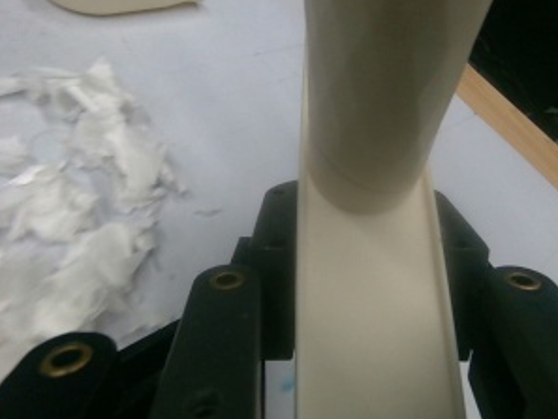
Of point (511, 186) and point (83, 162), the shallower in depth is point (83, 162).
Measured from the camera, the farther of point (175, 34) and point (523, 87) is point (523, 87).
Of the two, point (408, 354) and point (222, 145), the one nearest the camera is point (408, 354).
